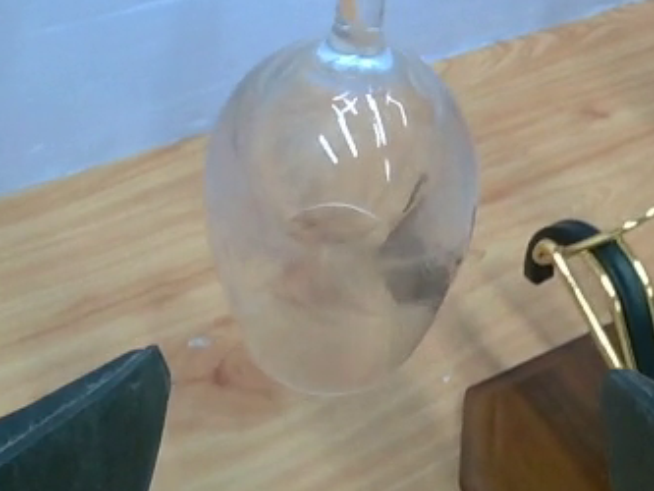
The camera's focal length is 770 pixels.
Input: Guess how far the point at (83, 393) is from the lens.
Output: 12.0 cm
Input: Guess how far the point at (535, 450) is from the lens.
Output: 30.3 cm
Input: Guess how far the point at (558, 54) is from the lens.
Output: 51.1 cm
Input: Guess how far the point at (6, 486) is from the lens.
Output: 9.0 cm
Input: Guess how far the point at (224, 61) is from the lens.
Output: 42.1 cm
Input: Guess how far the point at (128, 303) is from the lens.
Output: 36.4 cm
